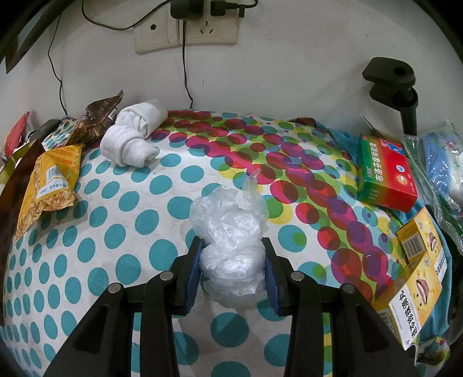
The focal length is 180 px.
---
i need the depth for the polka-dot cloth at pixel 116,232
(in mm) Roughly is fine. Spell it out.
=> one hundred thirty-one millimetres
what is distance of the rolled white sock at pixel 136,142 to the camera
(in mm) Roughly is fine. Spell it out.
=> one hundred sixty-one millimetres
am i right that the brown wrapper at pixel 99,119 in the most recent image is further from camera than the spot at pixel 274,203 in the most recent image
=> yep
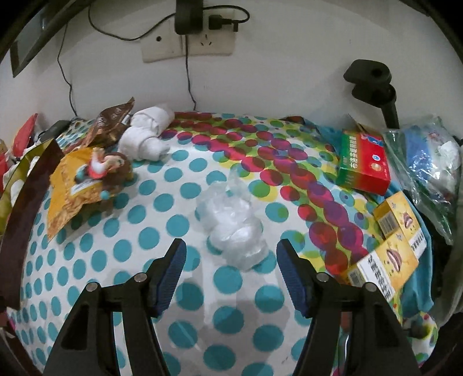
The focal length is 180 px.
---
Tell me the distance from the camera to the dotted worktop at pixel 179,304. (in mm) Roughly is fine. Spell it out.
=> one hundred twenty-three millimetres
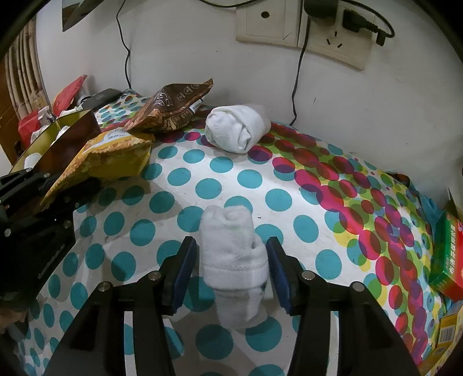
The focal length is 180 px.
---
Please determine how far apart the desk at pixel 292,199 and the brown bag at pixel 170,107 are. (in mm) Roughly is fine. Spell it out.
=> one hundred seventy-nine millimetres
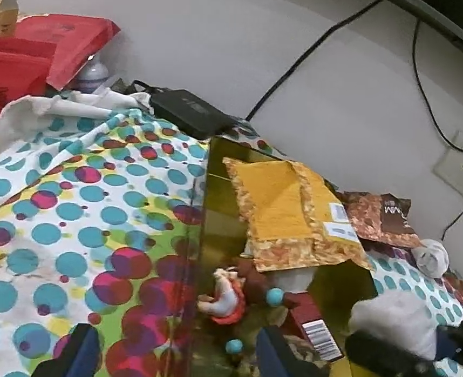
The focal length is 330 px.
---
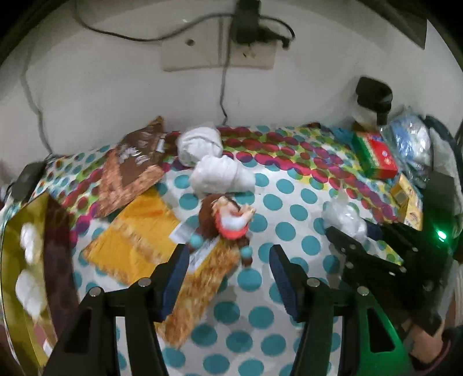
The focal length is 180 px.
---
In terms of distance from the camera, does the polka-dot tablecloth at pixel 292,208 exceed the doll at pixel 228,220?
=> yep
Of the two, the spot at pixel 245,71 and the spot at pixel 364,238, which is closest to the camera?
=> the spot at pixel 364,238
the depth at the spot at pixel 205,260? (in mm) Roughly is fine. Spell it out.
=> one hundred thirty-nine millimetres
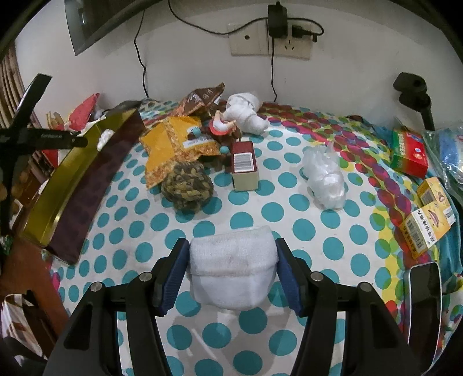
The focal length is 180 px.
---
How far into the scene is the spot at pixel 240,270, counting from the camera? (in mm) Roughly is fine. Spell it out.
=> ninety-seven millimetres
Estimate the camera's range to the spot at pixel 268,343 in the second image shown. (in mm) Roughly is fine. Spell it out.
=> one hundred three millimetres
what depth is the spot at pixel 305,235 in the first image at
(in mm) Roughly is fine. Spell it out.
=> one hundred thirty-six millimetres
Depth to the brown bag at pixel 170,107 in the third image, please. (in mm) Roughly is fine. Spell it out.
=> one hundred ninety-four millimetres
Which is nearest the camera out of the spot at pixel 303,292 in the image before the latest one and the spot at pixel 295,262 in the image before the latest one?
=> the spot at pixel 303,292 in the image before the latest one
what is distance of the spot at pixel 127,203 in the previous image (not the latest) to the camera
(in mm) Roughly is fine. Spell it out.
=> one hundred seventy-six millimetres
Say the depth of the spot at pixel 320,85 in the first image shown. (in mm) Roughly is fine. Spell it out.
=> two hundred five millimetres
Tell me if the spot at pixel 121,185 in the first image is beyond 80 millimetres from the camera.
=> yep
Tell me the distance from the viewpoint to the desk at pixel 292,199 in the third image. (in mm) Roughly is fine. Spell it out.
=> one hundred fifty-five millimetres
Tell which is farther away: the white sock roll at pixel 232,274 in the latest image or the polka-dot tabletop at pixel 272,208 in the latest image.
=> the polka-dot tabletop
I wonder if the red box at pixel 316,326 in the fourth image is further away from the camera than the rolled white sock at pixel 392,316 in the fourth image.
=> yep
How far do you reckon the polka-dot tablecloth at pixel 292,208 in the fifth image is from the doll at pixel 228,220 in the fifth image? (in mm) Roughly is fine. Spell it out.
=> one hundred twelve millimetres
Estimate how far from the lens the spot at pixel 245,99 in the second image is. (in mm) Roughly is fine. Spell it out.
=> two hundred eighty-eight millimetres
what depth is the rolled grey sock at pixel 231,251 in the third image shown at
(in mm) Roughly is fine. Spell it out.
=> eighty-four millimetres
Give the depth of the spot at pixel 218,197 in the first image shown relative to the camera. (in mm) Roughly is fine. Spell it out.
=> one hundred twelve millimetres
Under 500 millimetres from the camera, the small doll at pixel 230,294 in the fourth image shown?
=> yep
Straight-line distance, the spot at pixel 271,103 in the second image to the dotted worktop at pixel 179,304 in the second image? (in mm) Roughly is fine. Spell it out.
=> three hundred twenty-five millimetres
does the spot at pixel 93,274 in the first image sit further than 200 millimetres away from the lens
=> nope
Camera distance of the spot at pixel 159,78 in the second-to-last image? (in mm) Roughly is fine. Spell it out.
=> two hundred fourteen millimetres
